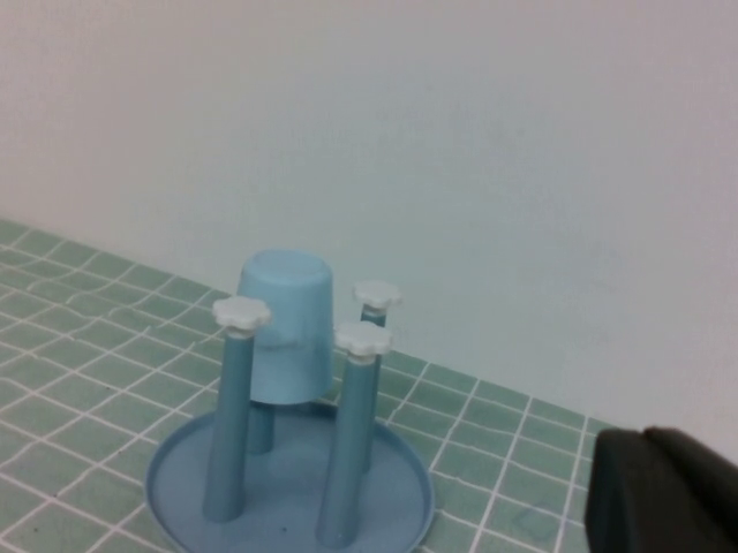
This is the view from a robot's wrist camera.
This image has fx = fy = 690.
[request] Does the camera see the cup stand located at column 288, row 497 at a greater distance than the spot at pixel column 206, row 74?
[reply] nope
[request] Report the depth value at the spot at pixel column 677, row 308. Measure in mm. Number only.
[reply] 487
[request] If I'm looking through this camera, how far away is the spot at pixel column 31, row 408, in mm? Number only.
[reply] 483
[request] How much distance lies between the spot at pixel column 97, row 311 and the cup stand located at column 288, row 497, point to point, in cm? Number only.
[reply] 27.8
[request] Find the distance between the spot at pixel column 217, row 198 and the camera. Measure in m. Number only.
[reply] 0.615
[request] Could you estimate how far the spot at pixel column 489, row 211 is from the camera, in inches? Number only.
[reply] 20.2
